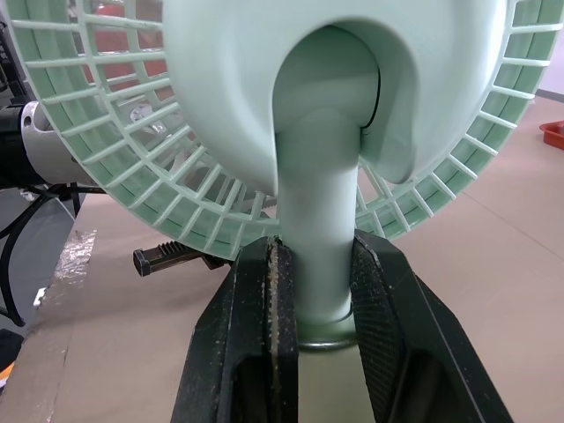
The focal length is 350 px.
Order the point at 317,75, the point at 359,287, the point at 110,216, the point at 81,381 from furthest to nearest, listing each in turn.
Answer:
the point at 110,216 → the point at 81,381 → the point at 359,287 → the point at 317,75

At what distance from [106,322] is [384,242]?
21.2 cm

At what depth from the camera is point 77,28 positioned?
81 millimetres

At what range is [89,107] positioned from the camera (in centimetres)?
8.9

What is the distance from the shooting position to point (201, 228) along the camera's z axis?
0.340ft

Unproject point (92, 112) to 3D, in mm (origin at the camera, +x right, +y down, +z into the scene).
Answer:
(-50, -26, 90)

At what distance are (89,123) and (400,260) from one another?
83mm

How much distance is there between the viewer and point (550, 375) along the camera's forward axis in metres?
0.181

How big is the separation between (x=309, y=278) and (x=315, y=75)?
48 millimetres

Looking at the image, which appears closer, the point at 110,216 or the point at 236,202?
the point at 236,202

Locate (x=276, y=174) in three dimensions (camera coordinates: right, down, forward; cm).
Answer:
(-0.1, -0.7, 6.1)

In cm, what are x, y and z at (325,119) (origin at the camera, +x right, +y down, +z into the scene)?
(0.8, -1.8, 6.5)

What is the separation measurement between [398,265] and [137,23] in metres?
0.082

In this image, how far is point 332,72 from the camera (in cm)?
6.1

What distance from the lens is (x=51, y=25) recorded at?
80mm

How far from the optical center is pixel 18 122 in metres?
0.225

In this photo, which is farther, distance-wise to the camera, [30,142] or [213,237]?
[30,142]

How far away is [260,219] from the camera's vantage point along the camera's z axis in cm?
10.8

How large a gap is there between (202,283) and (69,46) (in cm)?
19.4

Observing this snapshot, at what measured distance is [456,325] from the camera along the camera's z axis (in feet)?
0.204

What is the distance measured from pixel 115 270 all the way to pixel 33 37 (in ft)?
0.729

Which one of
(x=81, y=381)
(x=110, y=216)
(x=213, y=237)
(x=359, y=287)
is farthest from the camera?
(x=110, y=216)
